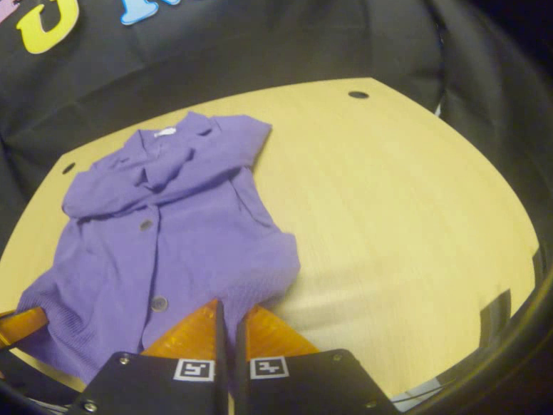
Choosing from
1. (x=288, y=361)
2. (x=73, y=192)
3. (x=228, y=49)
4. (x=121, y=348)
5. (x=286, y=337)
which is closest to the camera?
(x=288, y=361)

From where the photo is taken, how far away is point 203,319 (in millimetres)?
116

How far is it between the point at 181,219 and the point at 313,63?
0.587 m

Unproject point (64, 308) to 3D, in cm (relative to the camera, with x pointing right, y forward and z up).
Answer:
(-25.5, 16.4, -15.5)

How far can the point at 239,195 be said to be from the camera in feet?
0.961

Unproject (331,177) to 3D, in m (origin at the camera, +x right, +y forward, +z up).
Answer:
(0.081, 0.321, 0.048)

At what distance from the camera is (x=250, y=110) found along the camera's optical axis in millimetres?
492

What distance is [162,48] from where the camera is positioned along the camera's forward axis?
394 mm

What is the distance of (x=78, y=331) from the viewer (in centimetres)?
15.4

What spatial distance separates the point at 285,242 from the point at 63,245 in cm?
35.0

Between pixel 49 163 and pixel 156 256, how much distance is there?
2.781ft

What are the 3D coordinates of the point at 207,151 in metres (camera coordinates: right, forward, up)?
(-0.107, 0.341, 0.102)

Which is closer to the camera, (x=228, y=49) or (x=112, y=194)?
(x=112, y=194)

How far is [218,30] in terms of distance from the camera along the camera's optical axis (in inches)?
15.27

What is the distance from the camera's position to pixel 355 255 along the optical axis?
0.242 m

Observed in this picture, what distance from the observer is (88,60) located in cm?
34.0

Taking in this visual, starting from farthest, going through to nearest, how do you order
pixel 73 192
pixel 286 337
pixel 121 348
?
pixel 73 192, pixel 121 348, pixel 286 337

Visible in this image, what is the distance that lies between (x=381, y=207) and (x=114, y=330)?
1.199ft

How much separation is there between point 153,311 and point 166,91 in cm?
61.0

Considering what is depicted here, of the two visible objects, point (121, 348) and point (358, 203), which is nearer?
point (121, 348)

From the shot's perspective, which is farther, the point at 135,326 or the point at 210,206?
the point at 210,206

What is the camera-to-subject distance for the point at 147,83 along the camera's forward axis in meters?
0.466

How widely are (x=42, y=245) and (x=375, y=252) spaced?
584 mm
